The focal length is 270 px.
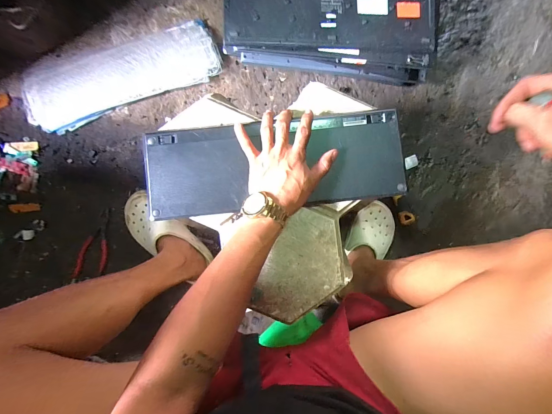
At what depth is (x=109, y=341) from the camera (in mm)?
422

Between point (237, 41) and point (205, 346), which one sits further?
point (237, 41)

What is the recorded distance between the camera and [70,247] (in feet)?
2.423

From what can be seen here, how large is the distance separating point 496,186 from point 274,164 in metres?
0.657

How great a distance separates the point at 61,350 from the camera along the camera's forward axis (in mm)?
352

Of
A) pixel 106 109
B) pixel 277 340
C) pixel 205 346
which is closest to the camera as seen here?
pixel 205 346

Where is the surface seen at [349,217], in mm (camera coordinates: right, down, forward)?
(188, 27, 689)

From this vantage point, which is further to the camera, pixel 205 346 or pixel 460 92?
pixel 460 92

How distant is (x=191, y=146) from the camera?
434 millimetres

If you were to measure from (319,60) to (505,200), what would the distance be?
60.2cm

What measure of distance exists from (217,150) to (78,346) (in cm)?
33.1

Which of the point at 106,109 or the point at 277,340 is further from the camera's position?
the point at 106,109

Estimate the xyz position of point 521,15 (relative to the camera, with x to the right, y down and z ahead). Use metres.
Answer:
(0.669, -0.522, 0.713)

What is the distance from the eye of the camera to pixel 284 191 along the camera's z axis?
1.301ft

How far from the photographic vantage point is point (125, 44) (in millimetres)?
672

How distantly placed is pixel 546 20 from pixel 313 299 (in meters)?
0.972

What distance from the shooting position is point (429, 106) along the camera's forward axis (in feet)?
2.312

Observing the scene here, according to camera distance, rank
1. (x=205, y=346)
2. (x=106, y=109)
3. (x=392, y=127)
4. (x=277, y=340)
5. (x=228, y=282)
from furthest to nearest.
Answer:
(x=106, y=109) → (x=277, y=340) → (x=392, y=127) → (x=228, y=282) → (x=205, y=346)

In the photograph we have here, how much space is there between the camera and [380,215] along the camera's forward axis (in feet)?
2.177

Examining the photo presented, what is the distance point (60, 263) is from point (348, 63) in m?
0.871

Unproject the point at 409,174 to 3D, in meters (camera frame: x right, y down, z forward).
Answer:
(0.356, -0.087, 0.712)

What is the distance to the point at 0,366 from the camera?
11.27 inches

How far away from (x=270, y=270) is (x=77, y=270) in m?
0.546
